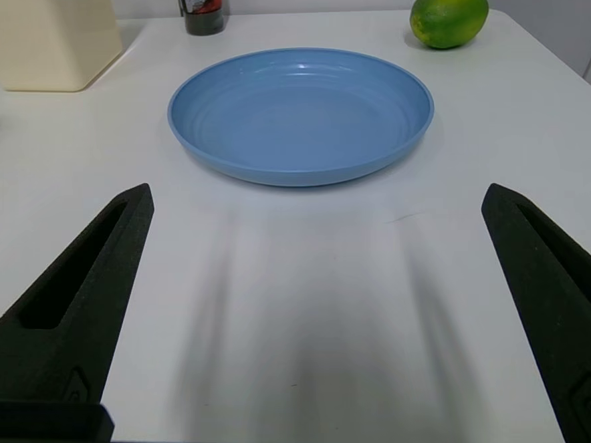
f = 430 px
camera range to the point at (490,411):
18.0 cm.
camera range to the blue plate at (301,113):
36.6 cm.
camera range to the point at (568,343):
9.0 cm.
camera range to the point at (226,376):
19.2 cm.
